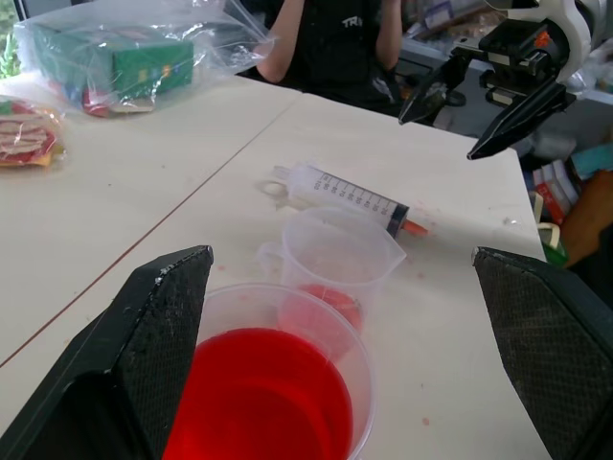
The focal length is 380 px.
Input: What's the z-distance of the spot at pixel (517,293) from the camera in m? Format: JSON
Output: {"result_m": 0.080}
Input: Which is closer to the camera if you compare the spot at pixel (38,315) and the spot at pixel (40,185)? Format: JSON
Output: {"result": "spot at pixel (38,315)"}
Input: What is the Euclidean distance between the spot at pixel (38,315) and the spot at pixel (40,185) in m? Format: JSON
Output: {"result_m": 0.162}
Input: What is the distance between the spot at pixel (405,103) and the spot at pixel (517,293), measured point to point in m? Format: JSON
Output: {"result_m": 0.247}
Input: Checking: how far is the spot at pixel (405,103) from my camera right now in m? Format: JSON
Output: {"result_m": 0.296}
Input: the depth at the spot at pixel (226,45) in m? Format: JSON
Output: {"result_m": 0.616}
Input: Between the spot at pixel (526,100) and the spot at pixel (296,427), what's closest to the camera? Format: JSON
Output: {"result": "spot at pixel (296,427)"}
